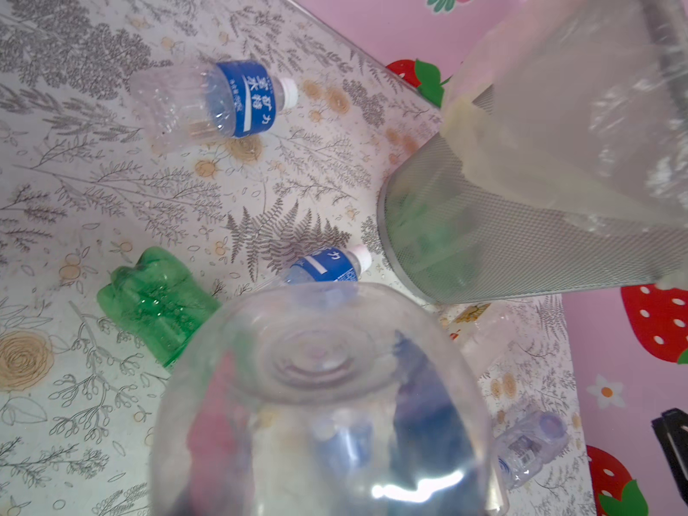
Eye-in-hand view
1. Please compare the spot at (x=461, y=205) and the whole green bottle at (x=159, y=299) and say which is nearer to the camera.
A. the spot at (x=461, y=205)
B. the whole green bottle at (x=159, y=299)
B. the whole green bottle at (x=159, y=299)
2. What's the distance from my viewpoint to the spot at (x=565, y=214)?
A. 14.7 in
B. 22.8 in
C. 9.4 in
C. 9.4 in
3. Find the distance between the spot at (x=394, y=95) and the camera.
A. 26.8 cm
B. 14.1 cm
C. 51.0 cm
C. 51.0 cm
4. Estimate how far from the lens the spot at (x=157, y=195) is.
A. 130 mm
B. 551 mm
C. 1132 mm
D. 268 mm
D. 268 mm
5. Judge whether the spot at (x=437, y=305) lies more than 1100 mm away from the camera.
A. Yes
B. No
B. No
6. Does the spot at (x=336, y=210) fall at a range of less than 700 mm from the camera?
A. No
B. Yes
B. Yes
